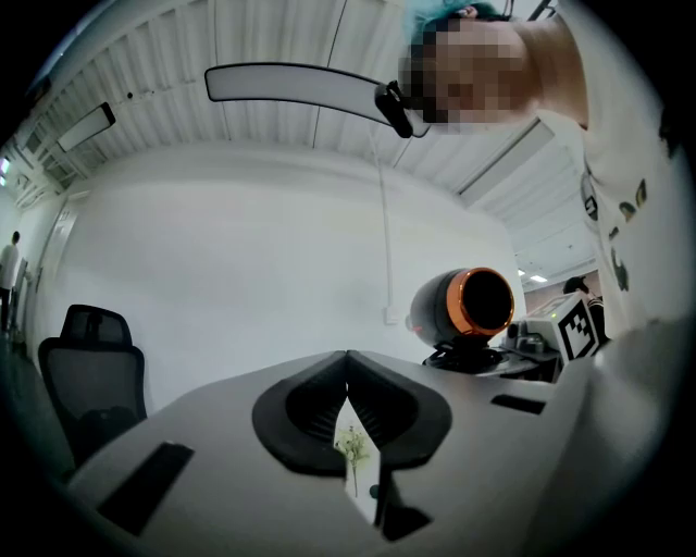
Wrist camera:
- farther one between the spot at x=249, y=163 and the spot at x=245, y=273: spot at x=249, y=163
- depth reading for the spot at x=355, y=153 (cm): 108.9
- the spot at x=307, y=205 distance from the spot at x=314, y=312 (cm): 59.1
- the spot at x=314, y=312 depth (from camera) (cm): 72.9
- the spot at x=255, y=353 camera distance (cm): 61.6
- depth to the spot at x=228, y=319 (cm): 62.1
